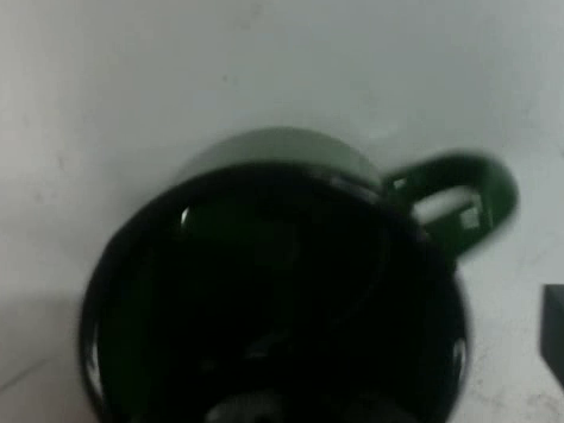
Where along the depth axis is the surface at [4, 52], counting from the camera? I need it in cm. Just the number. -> 24.1
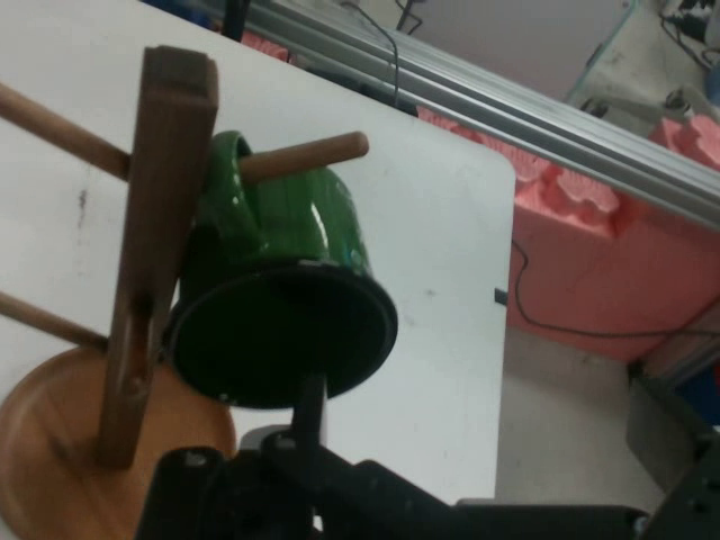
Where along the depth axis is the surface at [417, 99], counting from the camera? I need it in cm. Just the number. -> 100.9
